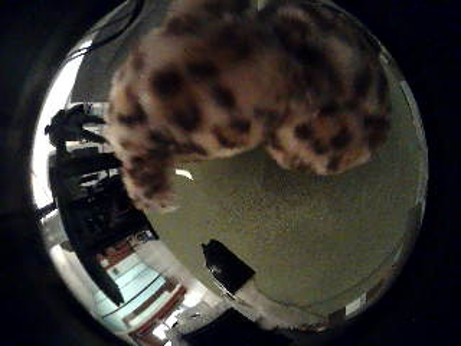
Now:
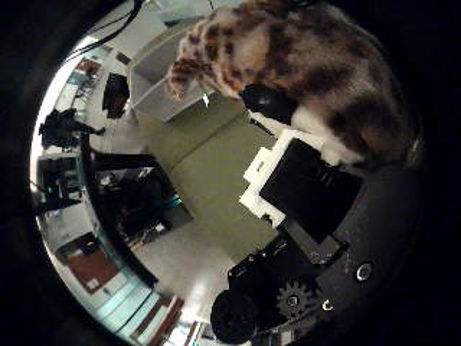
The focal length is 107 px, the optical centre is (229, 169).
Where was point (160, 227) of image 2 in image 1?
[149, 233]
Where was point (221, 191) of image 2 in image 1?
[191, 236]
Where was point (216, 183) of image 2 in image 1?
[182, 222]
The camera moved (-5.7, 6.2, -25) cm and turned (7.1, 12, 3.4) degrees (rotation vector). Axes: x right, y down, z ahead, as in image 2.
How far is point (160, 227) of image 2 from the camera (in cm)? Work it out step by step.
Match in image 1: (149, 233)
Lens distortion: too large to triangulate
Estimated depth ≈ 54.5 cm
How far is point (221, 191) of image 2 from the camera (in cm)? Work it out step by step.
Match in image 1: (191, 236)
Lens distortion: too large to triangulate
Estimated depth ≈ 37.6 cm
